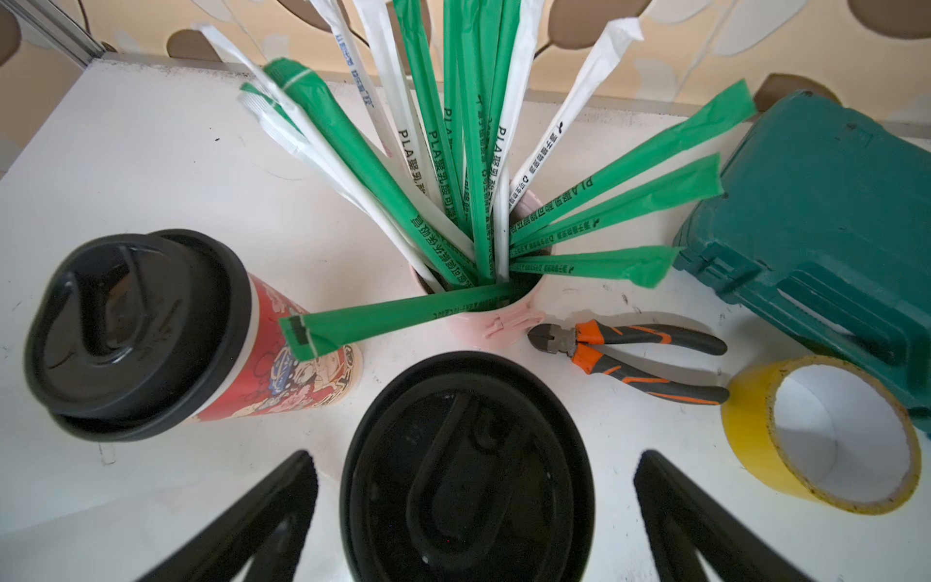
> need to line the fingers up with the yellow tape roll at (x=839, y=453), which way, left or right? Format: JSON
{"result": "right"}
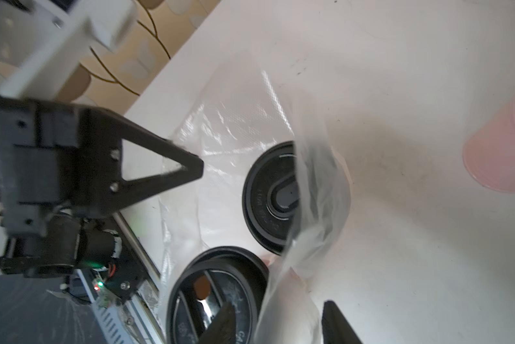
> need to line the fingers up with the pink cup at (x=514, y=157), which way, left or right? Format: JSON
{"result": "right"}
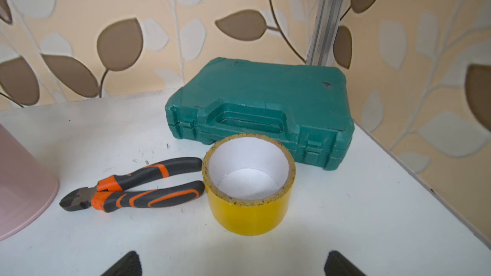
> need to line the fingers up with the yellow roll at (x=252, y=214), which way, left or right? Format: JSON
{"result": "right"}
